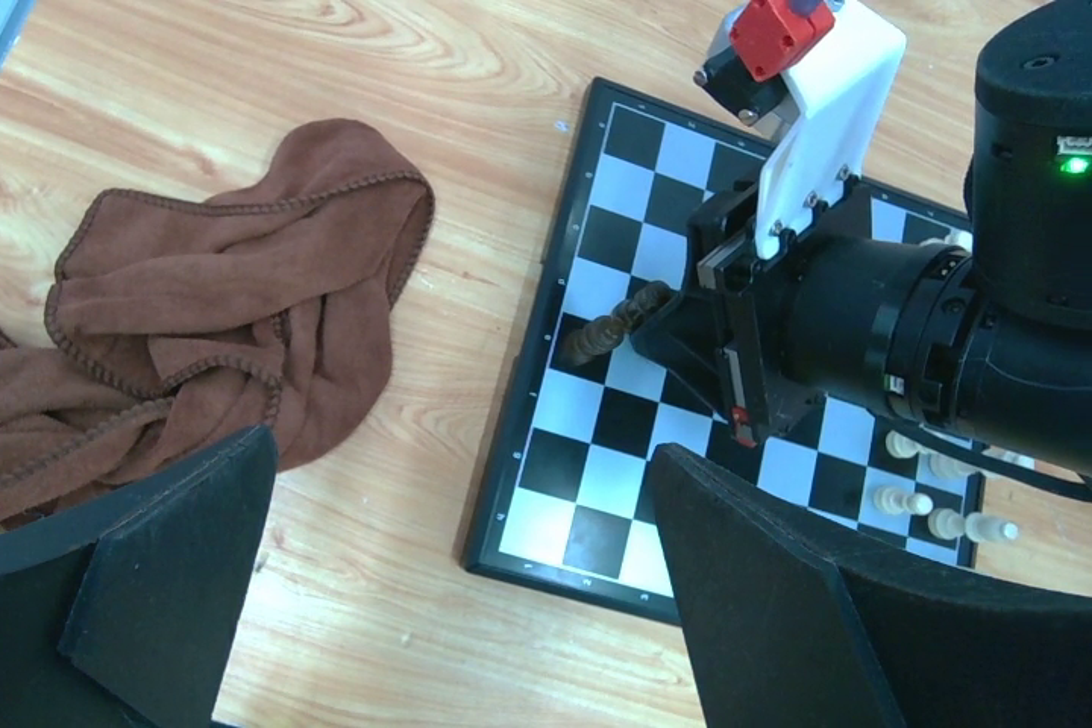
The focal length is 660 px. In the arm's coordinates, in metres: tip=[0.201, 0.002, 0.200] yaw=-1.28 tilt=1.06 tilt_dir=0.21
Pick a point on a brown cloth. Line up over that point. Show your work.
Brown cloth: at (222, 299)
Where the gripper would land: (405, 472)
Gap right in the image ≈ -0.089 m
Gap up in the image ≈ 0.075 m
Image right, in the arm's axes = (cos(yaw), sin(yaw)) = (cos(-1.28), sin(-1.28)) = (0.287, -0.958)
Image up, in the arm's axes = (-sin(yaw), cos(yaw)) = (0.958, 0.287)
Move = gap right × image right + gap up × image up = -0.089 × (0.287, -0.958) + 0.075 × (0.958, 0.287) = (0.046, 0.107) m
Goal = tip + move = (0.201, 0.002) + (0.046, 0.107) = (0.247, 0.109) m
Distance to move = √(0.046² + 0.107²) = 0.116 m
Lined up before moving (within 0.02 m)? 0.116 ≥ 0.02, so no
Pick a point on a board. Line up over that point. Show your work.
Board: at (566, 539)
Where the gripper would land: (405, 472)
Gap right in the image ≈ 0.081 m
Gap up in the image ≈ -0.032 m
Image right, in the arm's axes = (cos(yaw), sin(yaw)) = (cos(-1.28), sin(-1.28)) = (0.287, -0.958)
Image up, in the arm's axes = (-sin(yaw), cos(yaw)) = (0.958, 0.287)
Move = gap right × image right + gap up × image up = 0.081 × (0.287, -0.958) + (-0.032) × (0.958, 0.287) = (-0.007, -0.087) m
Goal = tip + move = (0.201, 0.002) + (-0.007, -0.087) = (0.194, -0.085) m
Distance to move = √((-0.007)² + (-0.087)²) = 0.087 m
Lined up before moving (within 0.02 m)? 0.087 ≥ 0.02, so no
